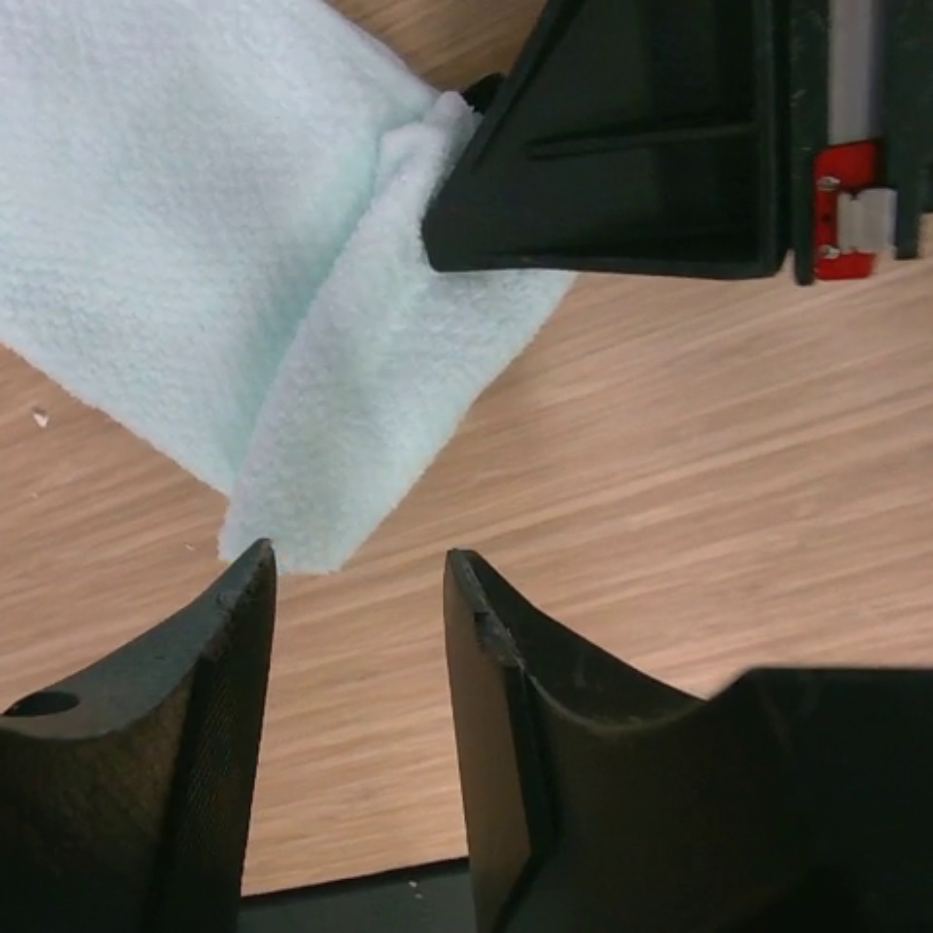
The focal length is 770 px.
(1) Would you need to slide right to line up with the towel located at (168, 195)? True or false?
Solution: false
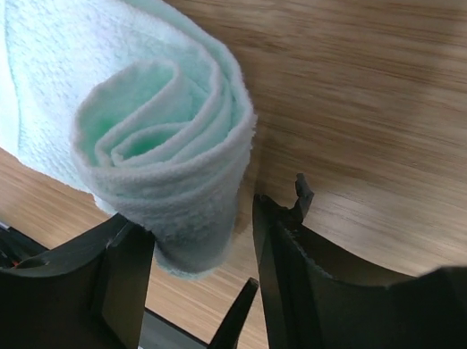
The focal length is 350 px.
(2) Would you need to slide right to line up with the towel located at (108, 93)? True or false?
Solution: false
